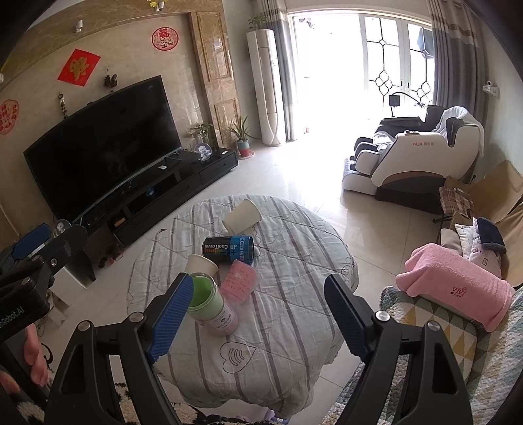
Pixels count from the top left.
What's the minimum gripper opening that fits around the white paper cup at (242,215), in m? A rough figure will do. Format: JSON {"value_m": 0.06}
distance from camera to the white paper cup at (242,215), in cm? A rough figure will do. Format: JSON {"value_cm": 51}
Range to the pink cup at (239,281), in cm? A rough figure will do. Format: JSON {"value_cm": 37}
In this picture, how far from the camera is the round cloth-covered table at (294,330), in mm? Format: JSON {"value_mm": 333}
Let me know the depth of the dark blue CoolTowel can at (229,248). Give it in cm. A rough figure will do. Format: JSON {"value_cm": 43}
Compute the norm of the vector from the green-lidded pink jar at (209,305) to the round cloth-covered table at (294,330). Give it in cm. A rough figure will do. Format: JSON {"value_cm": 17}
